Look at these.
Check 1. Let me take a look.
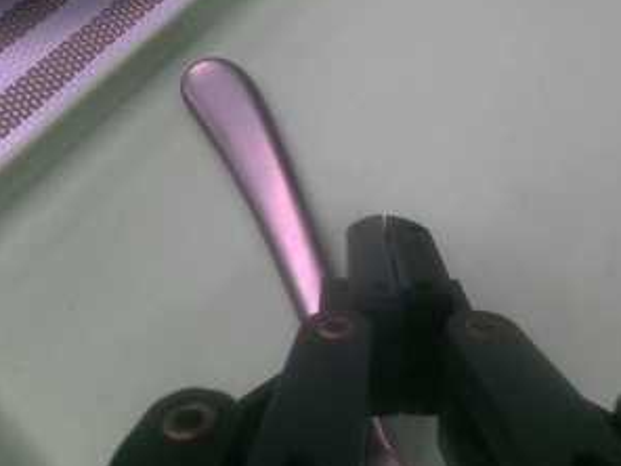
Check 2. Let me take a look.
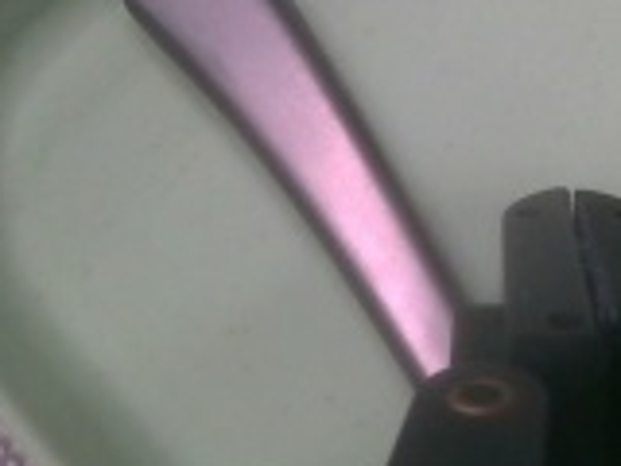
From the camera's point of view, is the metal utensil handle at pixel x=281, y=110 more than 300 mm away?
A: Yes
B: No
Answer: B
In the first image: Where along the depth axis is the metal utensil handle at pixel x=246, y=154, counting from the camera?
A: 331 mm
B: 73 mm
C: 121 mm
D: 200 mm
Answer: C
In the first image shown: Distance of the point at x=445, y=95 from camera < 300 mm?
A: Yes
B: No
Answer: A
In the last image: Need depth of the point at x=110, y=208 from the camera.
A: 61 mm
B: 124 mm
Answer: B
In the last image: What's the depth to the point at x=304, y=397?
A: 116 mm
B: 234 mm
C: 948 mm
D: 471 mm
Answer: A
